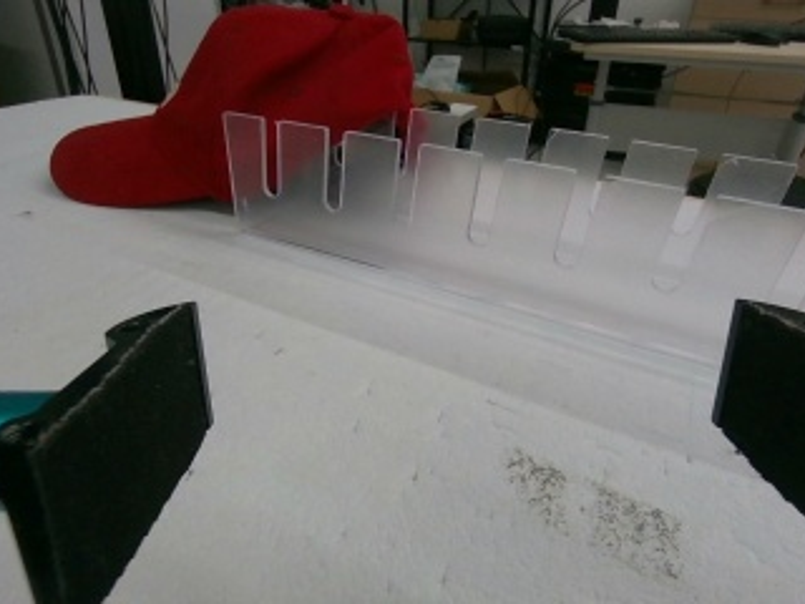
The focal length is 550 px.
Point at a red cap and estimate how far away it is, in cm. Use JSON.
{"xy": [308, 66], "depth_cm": 31.5}
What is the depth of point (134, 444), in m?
0.071
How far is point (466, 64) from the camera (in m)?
3.131
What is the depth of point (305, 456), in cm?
17.0
